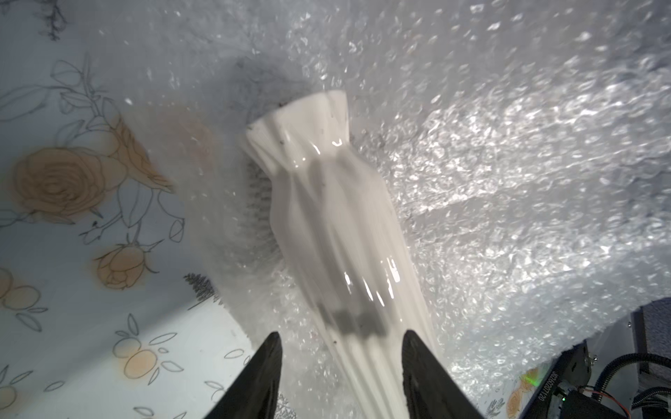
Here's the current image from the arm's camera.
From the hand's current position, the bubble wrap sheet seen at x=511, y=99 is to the right.
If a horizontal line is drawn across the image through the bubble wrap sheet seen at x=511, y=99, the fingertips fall below it.
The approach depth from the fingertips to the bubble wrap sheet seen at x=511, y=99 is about 5.6cm.
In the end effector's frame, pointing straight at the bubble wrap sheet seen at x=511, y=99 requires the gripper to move up.
